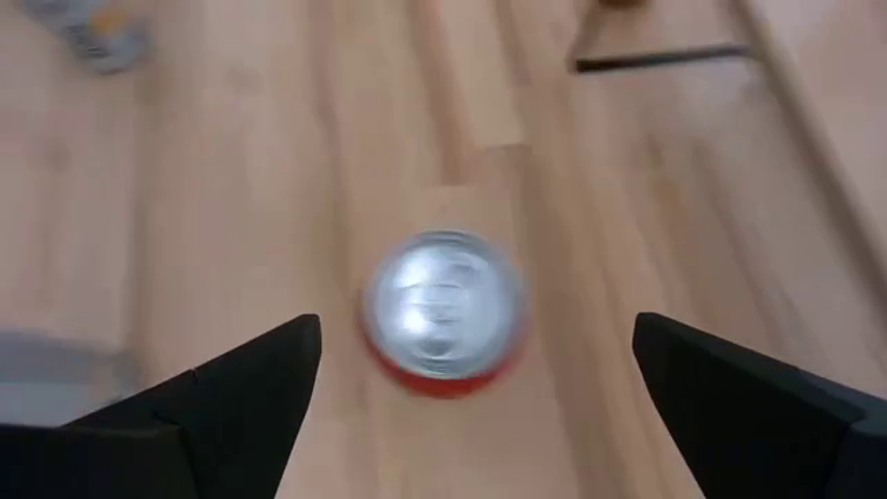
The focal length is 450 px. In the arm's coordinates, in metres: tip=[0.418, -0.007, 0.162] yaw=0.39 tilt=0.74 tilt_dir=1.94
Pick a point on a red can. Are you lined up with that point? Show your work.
Red can: pixel (444, 315)
Going straight down, the gripper lands at: (468, 360)
Error right in the picture ≈ -0.009 m
Error up in the picture ≈ 0.015 m
Picture right, in the arm's axes = (cos(yaw), sin(yaw)) = (cos(0.39), sin(0.39)) = (0.925, 0.380)
Picture up, in the arm's axes = (-sin(yaw), cos(yaw)) = (-0.380, 0.925)
Move = error right × picture right + error up × picture up = -0.009 × (0.925, 0.380) + 0.015 × (-0.380, 0.925) = (-0.014, 0.010) m
Goal = tip + move = (0.418, -0.007) + (-0.014, 0.010) = (0.404, 0.003) m
Distance to move = √((-0.014)² + 0.010²) = 0.017 m
Lined up (within 0.02 m)? 0.017 < 0.02, so yes
